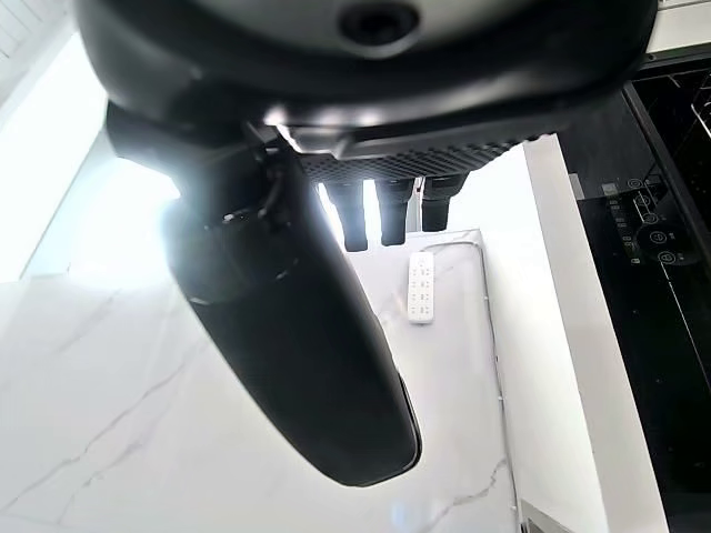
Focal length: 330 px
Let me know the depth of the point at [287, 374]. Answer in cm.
6.3 centimeters

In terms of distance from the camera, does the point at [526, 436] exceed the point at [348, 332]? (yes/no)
yes

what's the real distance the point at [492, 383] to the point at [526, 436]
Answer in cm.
18.6 centimeters

